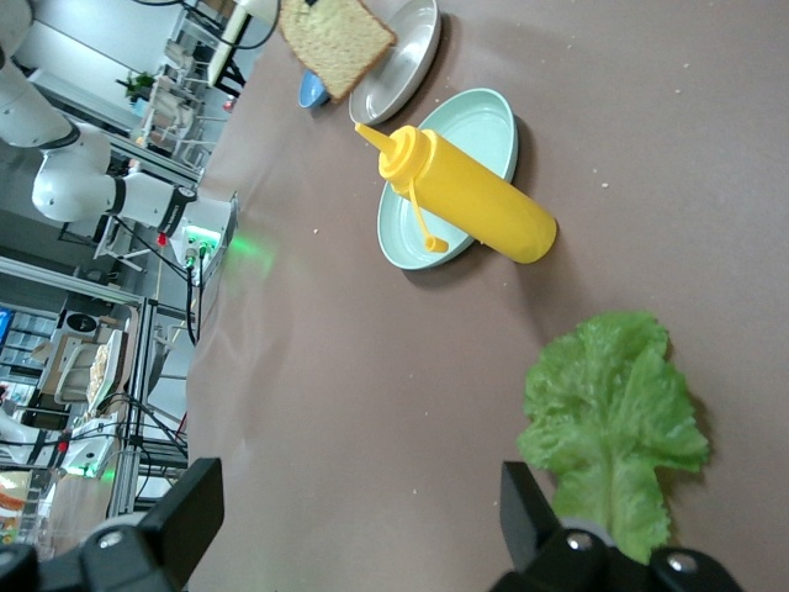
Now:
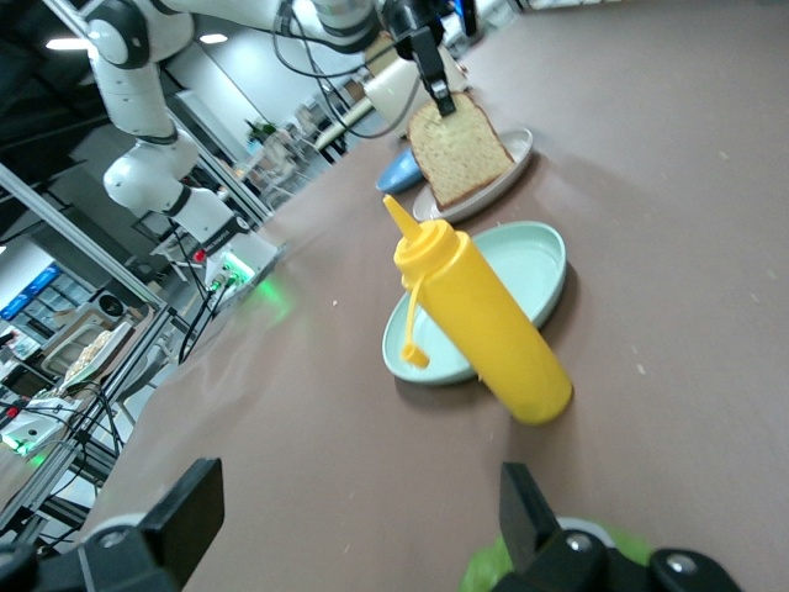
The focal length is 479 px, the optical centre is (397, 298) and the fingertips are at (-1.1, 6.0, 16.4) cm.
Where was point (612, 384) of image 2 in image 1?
[585, 205]
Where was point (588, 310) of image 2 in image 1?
[545, 151]
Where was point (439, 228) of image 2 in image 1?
[409, 134]
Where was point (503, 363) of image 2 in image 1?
[497, 223]
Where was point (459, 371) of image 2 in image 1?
[460, 244]
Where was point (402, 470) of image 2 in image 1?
[444, 339]
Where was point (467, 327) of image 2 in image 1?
[461, 205]
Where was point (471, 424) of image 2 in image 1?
[484, 282]
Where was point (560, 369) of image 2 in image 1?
[541, 209]
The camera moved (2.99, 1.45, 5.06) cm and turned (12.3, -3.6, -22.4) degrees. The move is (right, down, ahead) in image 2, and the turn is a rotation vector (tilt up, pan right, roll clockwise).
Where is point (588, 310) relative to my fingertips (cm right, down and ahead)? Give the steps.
Match in image 1: (545, 151)
Lens distortion: small
With the camera's turn undone = (545, 151) rotated by (-12.3, 3.6, 22.4) degrees = (599, 325)
Parallax in y = 325 - 310 = 15 px
Pixels from centre = 325 - 298 = 27 px
Depth = (focal length * move down - pixels from centre * move ahead) / parallax = (479 * 1.45 - 27 * 5.06) / 15 = (694.55 - 136.62) / 15 = 557.93 / 15 = 37.2 cm
Right of the camera = (x - centre x) * depth / focal length = (588 - 397) * 37.2 / 479 = 14.8 cm
Down from the camera = (y - centre y) * depth / focal length = (310 - 298) * 37.2 / 479 = 0.9 cm
From the fingertips = (right, down, depth) - fingertips = (14.8, 0.9, 37.2) - (-1.1, 6.0, 16.4) = (15.9, -5.1, 20.8) cm
Between the fingers? no
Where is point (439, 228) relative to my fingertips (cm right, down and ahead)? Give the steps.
Match in image 1: (409, 134)
Lens distortion: small
With the camera's turn undone = (409, 134) rotated by (-12.3, 3.6, 22.4) degrees = (477, 261)
Parallax in x = 477 - 439 = 38 px
Pixels from centre = 477 - 397 = 80 px
Depth = (focal length * move right - pixels from centre * move ahead) / parallax = (479 * 2.99 - 80 * 5.06) / 38 = (1432.21 - 404.8) / 38 = 1027.41 / 38 = 27.0 cm
Right of the camera = (x - centre x) * depth / focal length = (439 - 397) * 27.0 / 479 = 2.4 cm
Down from the camera = (y - centre y) * depth / focal length = (228 - 298) * 27.0 / 479 = -3.9 cm
From the fingertips = (right, down, depth) - fingertips = (2.4, -3.9, 27.0) - (-1.1, 6.0, 16.4) = (3.5, -9.9, 10.6) cm
Between the fingers? no
